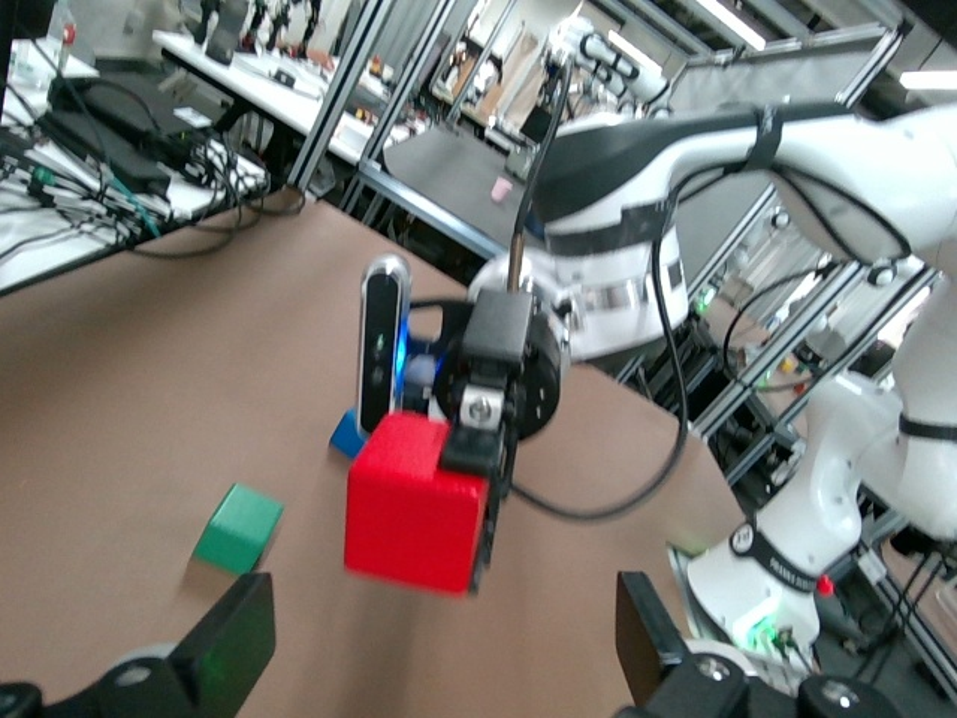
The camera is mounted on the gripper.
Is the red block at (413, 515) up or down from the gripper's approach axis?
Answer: down
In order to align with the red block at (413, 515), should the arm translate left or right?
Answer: left
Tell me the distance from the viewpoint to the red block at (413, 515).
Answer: 28.2 cm
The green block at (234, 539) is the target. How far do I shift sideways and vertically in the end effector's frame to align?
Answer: left 20.2 cm, down 11.3 cm
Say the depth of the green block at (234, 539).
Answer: 48.9 cm
